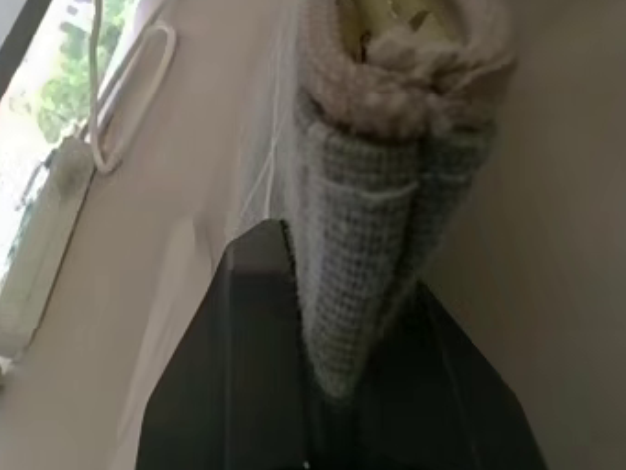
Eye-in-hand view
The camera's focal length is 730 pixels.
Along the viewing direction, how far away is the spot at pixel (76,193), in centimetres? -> Roughly 55 cm
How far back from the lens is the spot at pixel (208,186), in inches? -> Roughly 13 in
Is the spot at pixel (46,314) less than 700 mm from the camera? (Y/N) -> Y
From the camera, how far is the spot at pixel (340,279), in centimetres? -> Roughly 6 cm
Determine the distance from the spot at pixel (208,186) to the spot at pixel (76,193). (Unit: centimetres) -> Roughly 26 cm
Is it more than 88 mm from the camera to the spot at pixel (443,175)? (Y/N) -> N
